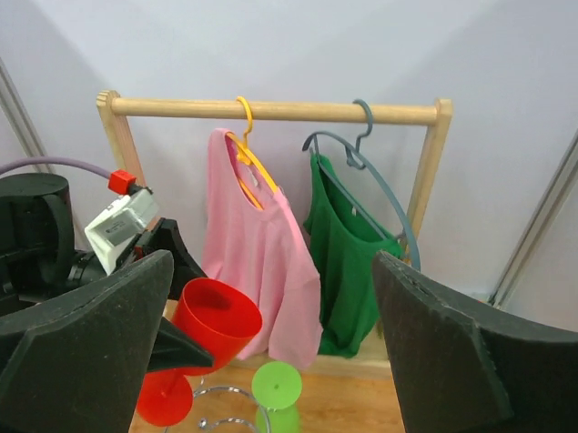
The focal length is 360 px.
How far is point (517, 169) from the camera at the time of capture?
739mm

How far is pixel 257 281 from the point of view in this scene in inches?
26.90

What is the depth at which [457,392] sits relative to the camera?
0.078 meters

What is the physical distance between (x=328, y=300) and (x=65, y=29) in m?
0.793

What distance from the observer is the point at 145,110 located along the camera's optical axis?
547mm

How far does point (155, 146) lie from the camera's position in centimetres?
82.4

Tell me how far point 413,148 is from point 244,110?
39.3 cm

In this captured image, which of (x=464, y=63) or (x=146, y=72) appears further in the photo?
(x=146, y=72)

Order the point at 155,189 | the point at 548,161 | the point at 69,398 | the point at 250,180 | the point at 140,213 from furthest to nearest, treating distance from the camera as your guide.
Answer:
the point at 155,189, the point at 548,161, the point at 250,180, the point at 140,213, the point at 69,398

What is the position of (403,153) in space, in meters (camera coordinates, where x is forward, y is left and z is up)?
(0.753, -0.244, 0.135)

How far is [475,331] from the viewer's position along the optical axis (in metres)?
0.071

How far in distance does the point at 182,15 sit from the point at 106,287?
0.688m

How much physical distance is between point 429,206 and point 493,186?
139 millimetres

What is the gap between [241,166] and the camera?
642 millimetres

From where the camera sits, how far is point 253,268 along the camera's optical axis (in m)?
0.675

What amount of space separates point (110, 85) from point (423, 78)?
64.0 cm

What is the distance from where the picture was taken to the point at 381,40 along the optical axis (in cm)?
62.6

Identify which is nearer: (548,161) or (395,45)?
(395,45)

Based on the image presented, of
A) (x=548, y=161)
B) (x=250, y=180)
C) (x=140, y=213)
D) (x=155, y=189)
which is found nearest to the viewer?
(x=140, y=213)

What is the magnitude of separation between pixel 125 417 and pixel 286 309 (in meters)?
0.493

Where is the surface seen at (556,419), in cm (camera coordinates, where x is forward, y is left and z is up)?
(5.5, -4.1, -3.1)

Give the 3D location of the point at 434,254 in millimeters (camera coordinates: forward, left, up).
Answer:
(911, -374, -97)

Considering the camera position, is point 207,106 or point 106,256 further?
point 207,106
